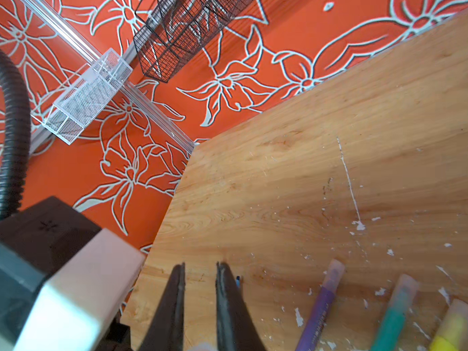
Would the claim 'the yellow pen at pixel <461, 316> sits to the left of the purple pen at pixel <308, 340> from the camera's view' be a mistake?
yes
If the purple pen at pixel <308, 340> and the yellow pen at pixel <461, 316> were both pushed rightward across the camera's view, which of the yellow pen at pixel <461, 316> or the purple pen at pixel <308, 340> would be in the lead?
the yellow pen
